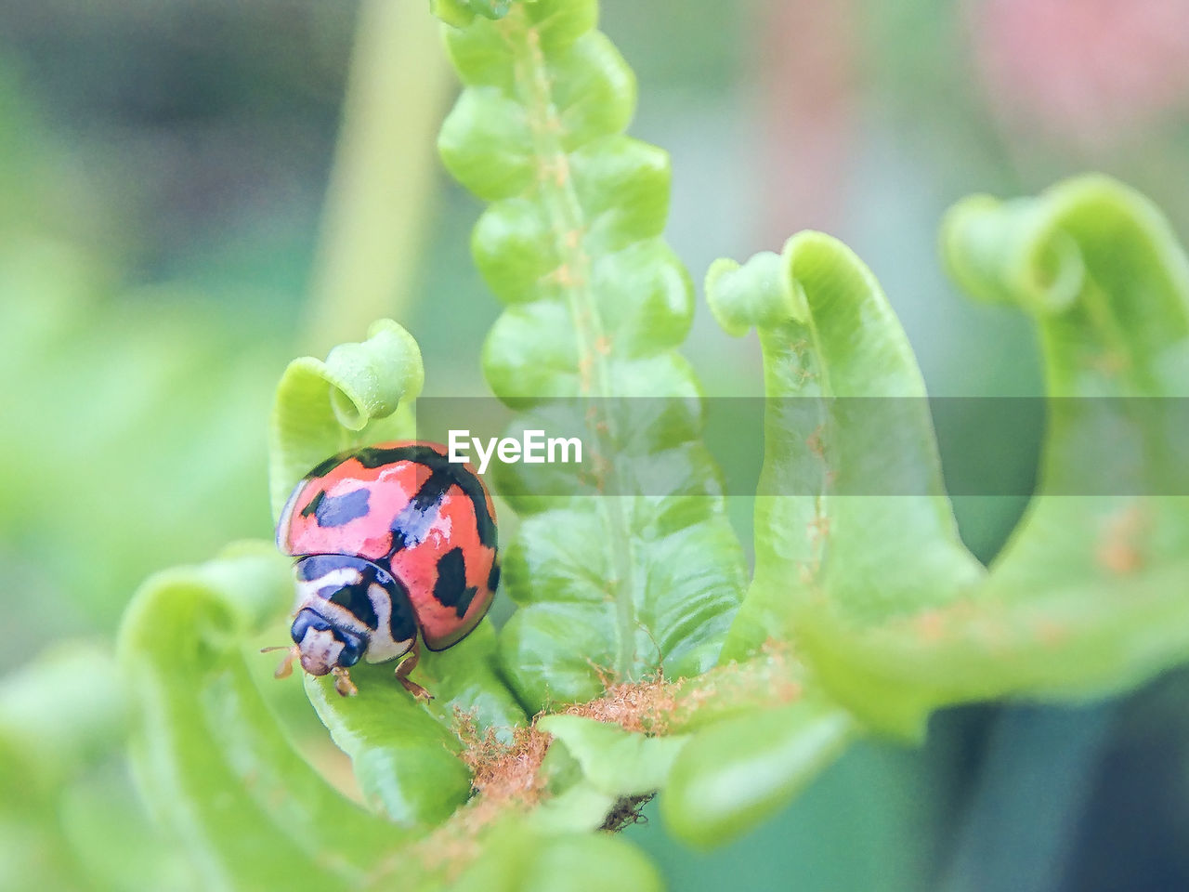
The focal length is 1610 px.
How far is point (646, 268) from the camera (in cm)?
3.6
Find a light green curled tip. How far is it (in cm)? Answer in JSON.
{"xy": [343, 402], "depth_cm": 3.5}
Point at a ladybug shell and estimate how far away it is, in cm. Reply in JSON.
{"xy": [403, 528], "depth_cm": 3.9}
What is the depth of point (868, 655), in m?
0.03
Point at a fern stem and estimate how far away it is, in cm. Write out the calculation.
Pixel: (580, 310)
Edges: (517, 6), (632, 676)
Apparent span = √((632 − 517)² + (676 − 6)²) = 680 px
Real span ≈ 1.5 cm
Depth = focal length × real span ÷ apparent span = 1610 × 1.5 ÷ 680 = 3.6 cm
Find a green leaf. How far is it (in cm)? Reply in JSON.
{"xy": [839, 464], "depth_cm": 3.2}
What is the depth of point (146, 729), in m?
0.03
